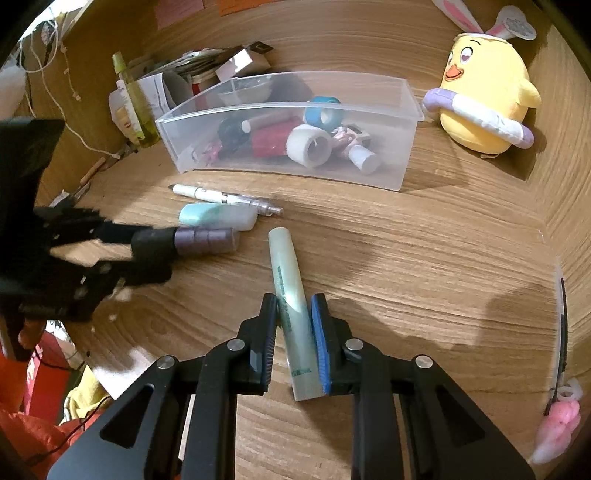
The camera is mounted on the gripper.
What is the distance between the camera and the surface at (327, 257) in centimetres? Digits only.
15.1
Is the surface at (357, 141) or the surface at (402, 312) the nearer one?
surface at (402, 312)
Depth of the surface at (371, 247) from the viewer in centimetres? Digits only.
15.1
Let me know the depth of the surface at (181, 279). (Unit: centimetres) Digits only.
15.5
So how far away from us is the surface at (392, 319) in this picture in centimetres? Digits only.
11.8
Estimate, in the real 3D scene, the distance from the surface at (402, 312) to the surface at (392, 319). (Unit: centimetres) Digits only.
0.8
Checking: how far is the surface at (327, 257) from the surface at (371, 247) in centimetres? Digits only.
3.3
